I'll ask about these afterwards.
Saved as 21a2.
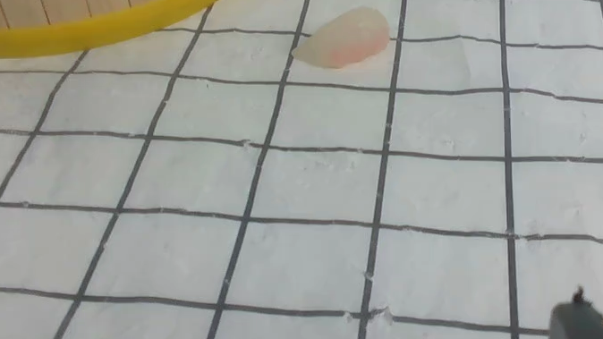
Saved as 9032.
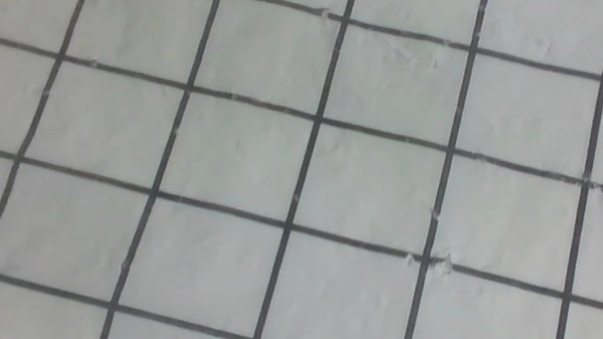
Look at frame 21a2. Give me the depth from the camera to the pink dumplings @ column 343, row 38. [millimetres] 374 mm
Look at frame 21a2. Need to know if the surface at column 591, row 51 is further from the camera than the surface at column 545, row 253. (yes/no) yes
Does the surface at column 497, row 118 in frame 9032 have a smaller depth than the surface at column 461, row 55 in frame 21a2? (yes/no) yes
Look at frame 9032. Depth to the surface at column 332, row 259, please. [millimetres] 276 mm
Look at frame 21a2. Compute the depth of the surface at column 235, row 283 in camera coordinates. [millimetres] 279 mm
